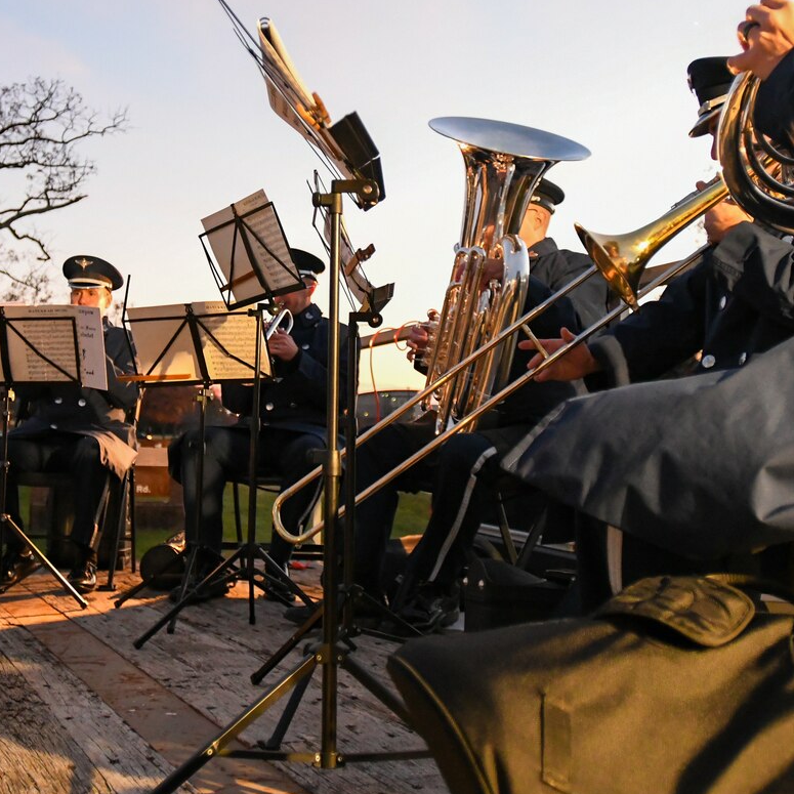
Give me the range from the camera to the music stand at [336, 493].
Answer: 6.4 feet, roughly.
